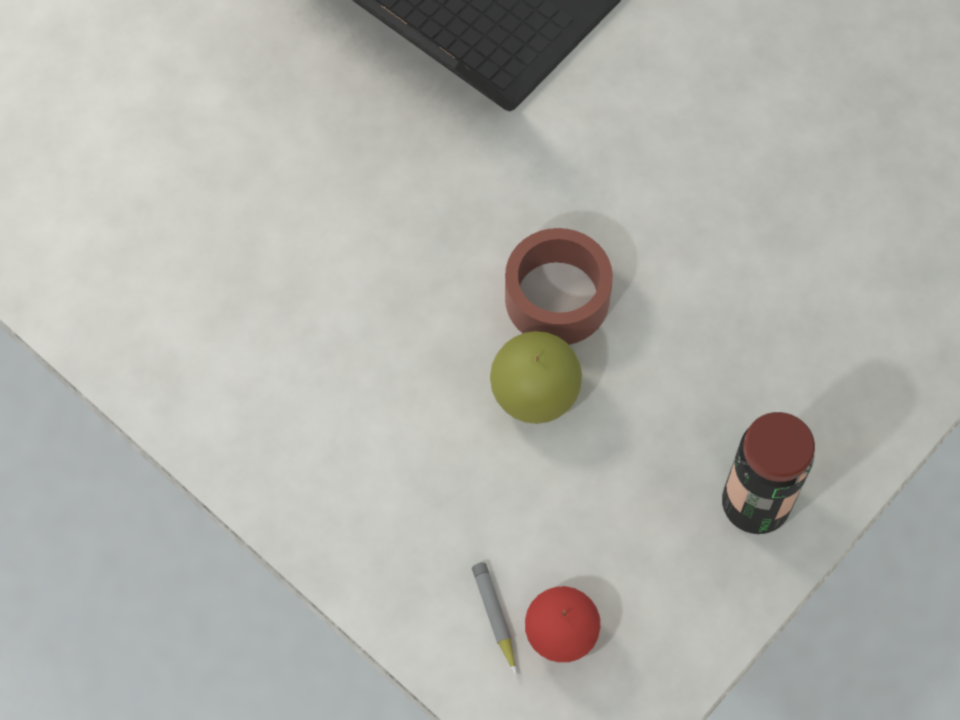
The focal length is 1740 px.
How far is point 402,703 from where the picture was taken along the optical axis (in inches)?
90.07

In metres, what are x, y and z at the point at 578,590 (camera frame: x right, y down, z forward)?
(0.084, 0.197, 1.488)

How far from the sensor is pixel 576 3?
5.812ft

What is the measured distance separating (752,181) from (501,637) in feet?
1.710

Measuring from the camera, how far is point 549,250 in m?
1.640

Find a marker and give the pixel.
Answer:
[494, 611]

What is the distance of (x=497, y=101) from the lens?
5.515 ft

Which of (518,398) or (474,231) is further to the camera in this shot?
(474,231)

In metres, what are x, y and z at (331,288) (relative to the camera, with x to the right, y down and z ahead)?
(-0.141, -0.068, 1.656)

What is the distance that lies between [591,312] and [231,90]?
0.447 meters

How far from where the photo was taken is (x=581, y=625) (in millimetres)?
1462

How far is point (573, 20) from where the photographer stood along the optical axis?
1.763 metres

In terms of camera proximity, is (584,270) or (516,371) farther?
(584,270)

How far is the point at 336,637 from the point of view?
2.325 m

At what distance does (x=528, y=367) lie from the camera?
153.7 cm

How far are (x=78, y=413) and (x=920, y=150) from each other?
4.205ft

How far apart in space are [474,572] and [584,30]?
0.579m

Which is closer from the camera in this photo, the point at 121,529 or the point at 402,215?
the point at 402,215
